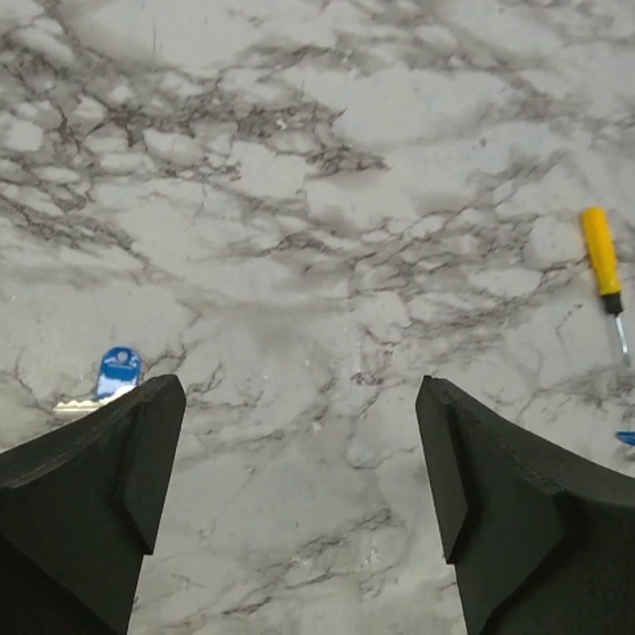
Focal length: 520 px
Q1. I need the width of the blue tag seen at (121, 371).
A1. The true width of the blue tag seen at (121, 371) is 0.9 inches.

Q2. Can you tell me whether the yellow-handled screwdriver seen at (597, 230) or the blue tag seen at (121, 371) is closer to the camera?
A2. Comparing how far the yellow-handled screwdriver seen at (597, 230) and the blue tag seen at (121, 371) are from the camera, the nearer is the blue tag.

